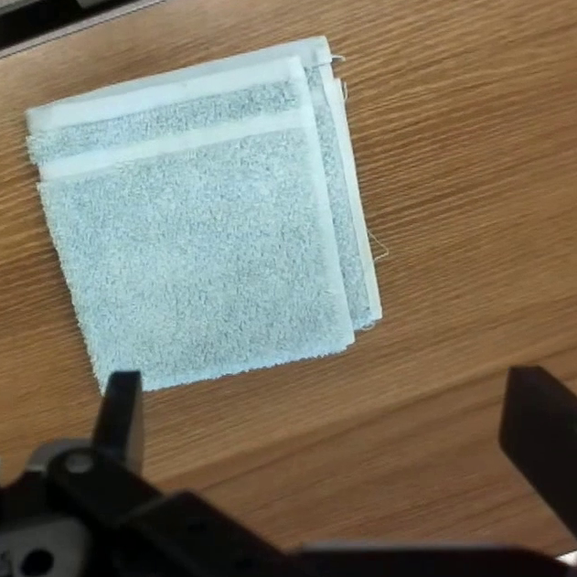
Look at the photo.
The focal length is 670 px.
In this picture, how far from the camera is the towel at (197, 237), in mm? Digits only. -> 372
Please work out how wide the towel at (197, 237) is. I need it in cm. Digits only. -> 17.0
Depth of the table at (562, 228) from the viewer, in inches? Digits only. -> 16.0
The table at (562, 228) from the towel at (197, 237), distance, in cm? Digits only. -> 22.3
